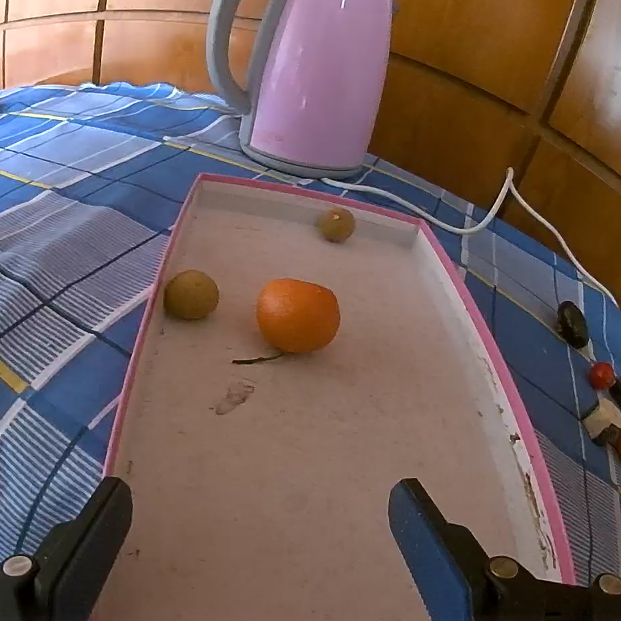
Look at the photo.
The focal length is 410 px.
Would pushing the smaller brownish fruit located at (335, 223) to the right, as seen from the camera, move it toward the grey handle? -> no
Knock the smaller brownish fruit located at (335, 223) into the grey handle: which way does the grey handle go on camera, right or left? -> left
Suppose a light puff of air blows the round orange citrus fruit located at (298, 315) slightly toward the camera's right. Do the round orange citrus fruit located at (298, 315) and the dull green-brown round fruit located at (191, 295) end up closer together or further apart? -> further apart
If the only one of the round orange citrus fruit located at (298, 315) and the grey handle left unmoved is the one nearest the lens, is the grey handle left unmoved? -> no
